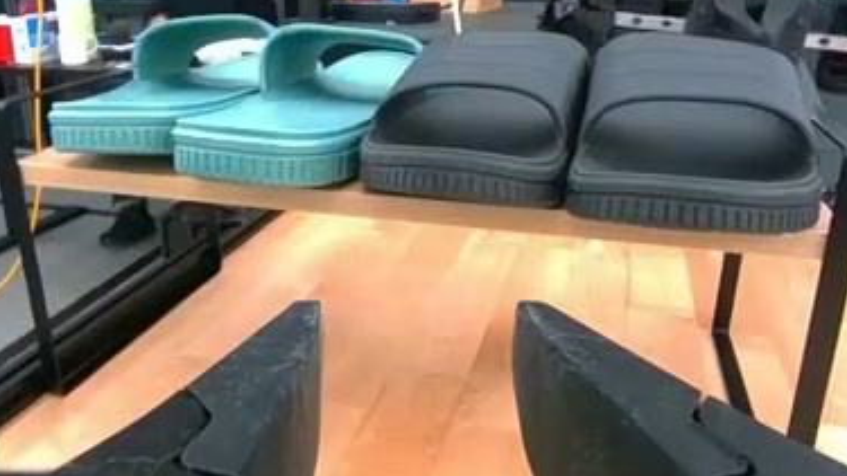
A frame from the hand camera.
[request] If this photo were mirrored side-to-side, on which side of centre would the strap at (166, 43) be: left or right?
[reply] Right.
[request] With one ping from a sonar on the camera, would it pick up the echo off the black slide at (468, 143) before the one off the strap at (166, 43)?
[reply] Yes.
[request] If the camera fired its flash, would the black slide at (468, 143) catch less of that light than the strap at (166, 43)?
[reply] No.
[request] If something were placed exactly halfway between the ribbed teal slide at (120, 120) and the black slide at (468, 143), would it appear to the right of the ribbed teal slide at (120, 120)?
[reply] Yes.
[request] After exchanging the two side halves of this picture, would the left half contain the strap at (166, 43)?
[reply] No.
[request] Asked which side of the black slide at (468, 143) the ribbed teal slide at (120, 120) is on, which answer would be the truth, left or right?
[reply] Left.
